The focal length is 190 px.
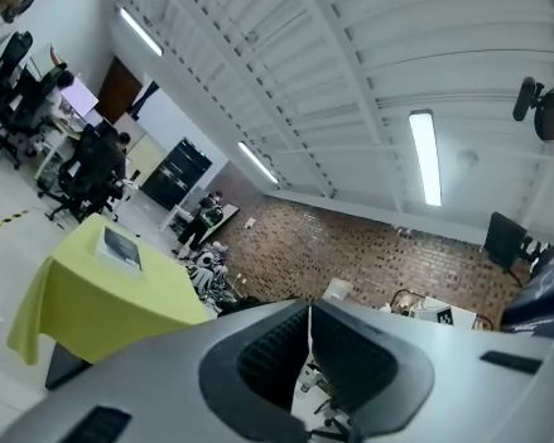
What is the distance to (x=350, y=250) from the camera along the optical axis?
2.828 metres

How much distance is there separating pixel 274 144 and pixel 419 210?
2.902 meters

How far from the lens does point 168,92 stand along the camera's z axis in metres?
3.513

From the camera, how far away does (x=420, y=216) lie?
2.310 metres

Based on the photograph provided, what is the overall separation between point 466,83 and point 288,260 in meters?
3.490

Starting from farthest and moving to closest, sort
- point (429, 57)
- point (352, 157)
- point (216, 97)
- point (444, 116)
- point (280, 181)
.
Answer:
point (280, 181) → point (216, 97) → point (352, 157) → point (444, 116) → point (429, 57)

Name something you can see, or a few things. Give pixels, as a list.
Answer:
- book (124, 249)

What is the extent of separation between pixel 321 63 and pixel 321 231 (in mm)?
2639

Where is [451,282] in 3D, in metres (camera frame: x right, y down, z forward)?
(2.003, 0.774, 1.662)

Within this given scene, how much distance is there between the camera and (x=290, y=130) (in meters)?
2.859

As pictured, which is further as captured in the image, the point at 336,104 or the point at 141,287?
the point at 336,104

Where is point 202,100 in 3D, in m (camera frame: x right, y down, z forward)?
(-1.568, -2.382, 3.354)

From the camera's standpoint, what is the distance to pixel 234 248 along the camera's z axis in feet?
15.908

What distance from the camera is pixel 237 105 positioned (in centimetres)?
319.1

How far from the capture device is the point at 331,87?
5.831ft

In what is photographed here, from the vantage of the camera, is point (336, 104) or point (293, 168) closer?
point (336, 104)

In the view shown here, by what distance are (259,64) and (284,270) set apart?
3.277 metres

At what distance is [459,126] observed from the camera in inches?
45.47
